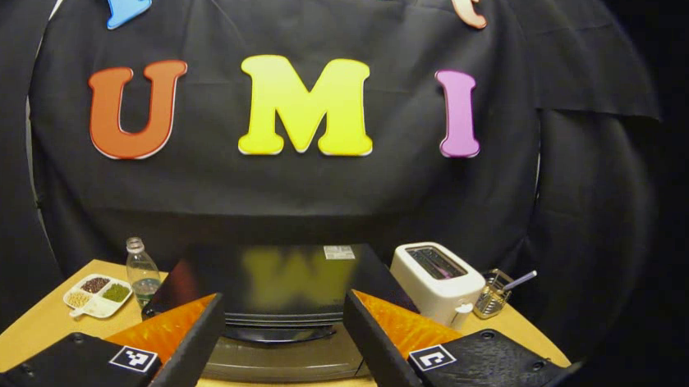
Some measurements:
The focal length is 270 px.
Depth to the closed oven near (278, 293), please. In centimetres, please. 26.6 cm
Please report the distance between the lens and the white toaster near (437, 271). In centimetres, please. 39.6 cm
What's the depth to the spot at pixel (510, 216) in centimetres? 72.3 cm
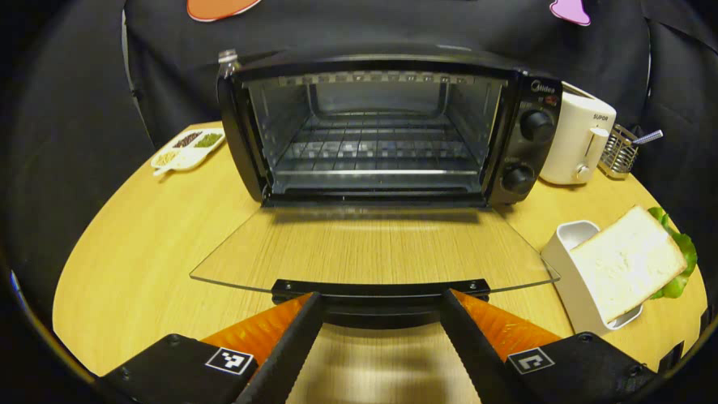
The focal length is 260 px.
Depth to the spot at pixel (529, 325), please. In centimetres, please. 8.9 cm
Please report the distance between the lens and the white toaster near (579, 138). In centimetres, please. 23.6 cm
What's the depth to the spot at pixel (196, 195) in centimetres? 33.8 cm
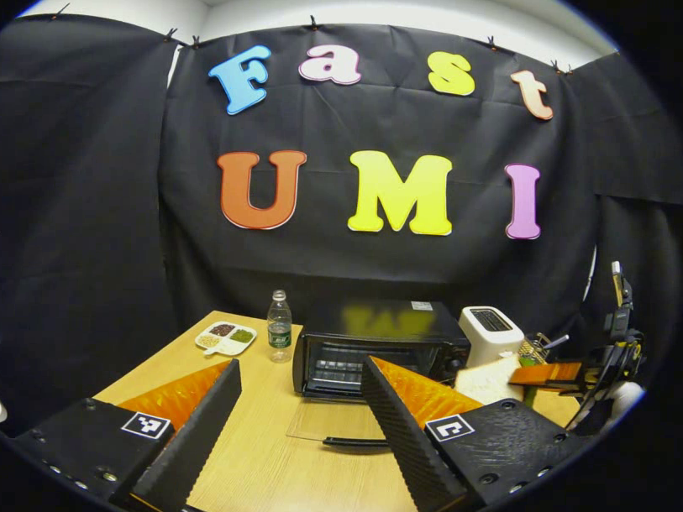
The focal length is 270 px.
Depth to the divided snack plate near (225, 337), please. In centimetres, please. 63.8 cm
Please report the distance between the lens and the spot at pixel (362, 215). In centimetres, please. 80.4 cm
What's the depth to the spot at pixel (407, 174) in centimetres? 78.1 cm
